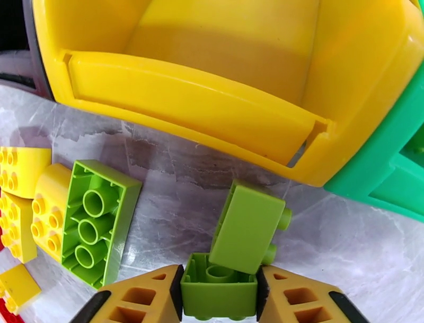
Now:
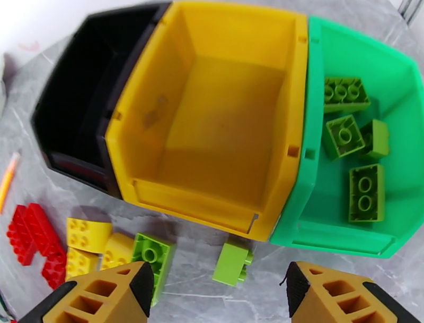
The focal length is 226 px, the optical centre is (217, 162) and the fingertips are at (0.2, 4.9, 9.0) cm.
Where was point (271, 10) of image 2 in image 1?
out of view
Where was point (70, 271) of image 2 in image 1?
[3, 227]
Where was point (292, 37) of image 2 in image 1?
out of view
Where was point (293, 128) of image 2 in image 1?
out of view
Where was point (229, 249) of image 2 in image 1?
[246, 197]
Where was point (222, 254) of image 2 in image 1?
[232, 206]
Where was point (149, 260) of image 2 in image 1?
[94, 211]
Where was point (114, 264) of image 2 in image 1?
[46, 217]
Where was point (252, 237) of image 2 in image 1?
[297, 176]
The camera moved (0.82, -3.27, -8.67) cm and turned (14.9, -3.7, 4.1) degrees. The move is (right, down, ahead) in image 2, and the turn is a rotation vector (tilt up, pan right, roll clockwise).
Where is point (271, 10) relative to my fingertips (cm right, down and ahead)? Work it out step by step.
Same point in image 1: out of view, so can't triangulate
Depth by eye ≈ 14.7 cm
Right of the camera ≈ 4.4 cm
Down from the camera ≈ -12.4 cm
From the fingertips = (right, down, depth) − fingertips = (4.4, -12.4, 14.7) − (0.2, 4.9, 9.0) = (4.2, -17.3, 5.7) cm
Between the fingers? no
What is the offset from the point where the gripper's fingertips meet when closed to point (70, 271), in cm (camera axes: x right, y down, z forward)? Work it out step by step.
Same point in image 1: (3, 227)
Lens distortion: too large to triangulate
Depth by eye ≈ 17.7 cm
Right of the camera ≈ -15.8 cm
Down from the camera ≈ 11.7 cm
From the fingertips = (right, down, depth) − fingertips = (-15.8, 11.7, 17.7) − (0.2, 4.9, 9.0) = (-16.0, 6.8, 8.7) cm
Between the fingers? no
